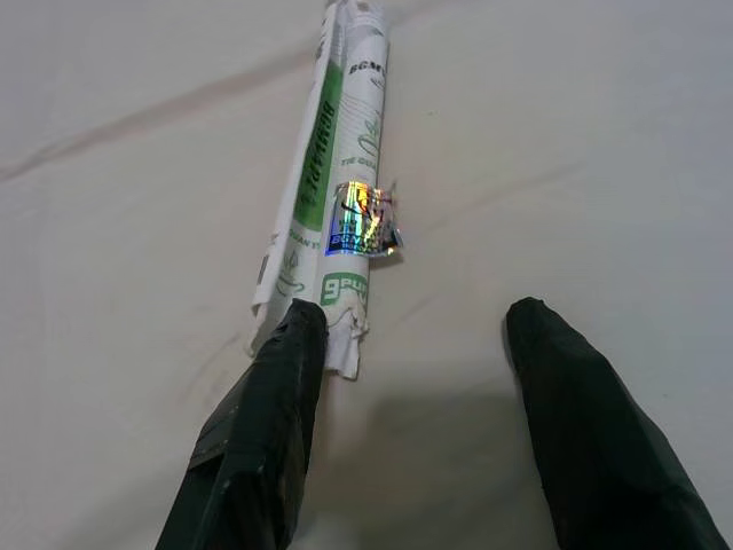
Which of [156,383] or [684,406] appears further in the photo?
[156,383]

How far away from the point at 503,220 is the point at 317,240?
49 mm

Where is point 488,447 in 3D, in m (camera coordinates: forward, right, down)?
(0.096, 0.024, 0.036)

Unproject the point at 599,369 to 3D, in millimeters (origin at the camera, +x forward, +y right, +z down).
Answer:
(74, 36, 15)

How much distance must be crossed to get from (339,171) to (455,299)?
0.048 metres

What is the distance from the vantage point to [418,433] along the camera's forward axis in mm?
101

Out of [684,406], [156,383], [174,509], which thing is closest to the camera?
[174,509]

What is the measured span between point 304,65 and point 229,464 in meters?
0.140

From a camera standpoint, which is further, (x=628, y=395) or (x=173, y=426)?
(x=173, y=426)

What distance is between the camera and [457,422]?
0.100m

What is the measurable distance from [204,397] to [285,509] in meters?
0.052

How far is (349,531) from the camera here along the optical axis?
9.4 centimetres

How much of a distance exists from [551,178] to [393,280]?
49 mm

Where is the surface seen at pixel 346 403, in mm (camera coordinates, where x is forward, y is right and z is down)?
(107, -6, 30)

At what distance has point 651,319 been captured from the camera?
0.335ft

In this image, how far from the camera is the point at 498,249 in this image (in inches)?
4.62

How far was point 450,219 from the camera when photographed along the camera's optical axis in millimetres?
123

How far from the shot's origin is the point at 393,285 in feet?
0.388

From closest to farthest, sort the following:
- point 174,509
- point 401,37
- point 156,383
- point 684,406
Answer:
point 174,509
point 684,406
point 156,383
point 401,37

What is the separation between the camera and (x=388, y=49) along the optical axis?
154mm

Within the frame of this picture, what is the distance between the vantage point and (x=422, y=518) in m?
0.092

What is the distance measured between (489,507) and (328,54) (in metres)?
0.136
